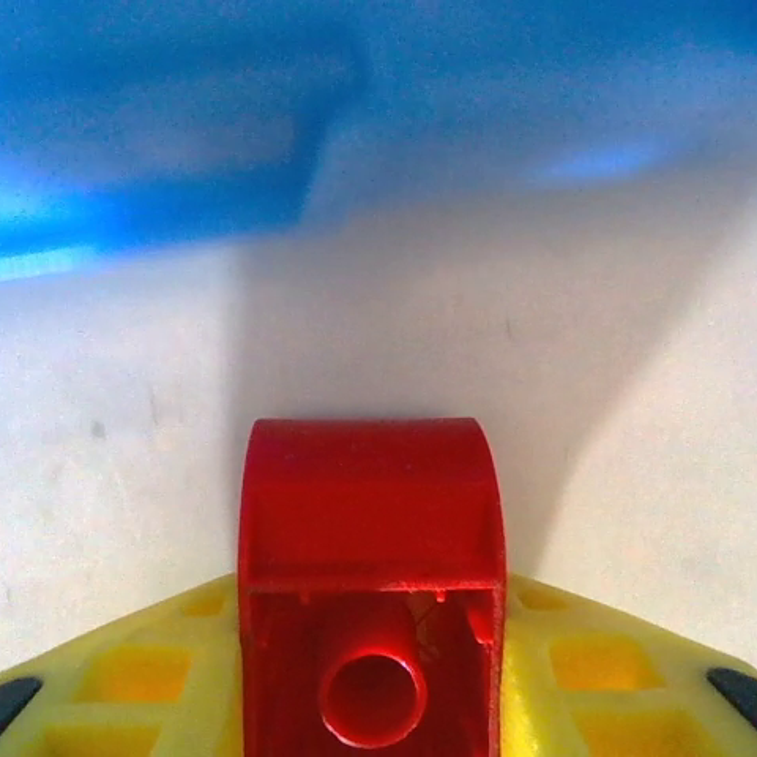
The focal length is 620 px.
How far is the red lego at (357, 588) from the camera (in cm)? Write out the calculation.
Actual span ≈ 3.1 cm
Edges: (238, 588), (503, 588)
Span in pixels = 503 - 238 = 265 px
Depth = focal length × actual span / span in pixels = 620 × 3.1 / 265 = 7.3 cm
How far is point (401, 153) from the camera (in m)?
0.091
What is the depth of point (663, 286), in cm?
9.6
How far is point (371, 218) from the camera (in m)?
0.092
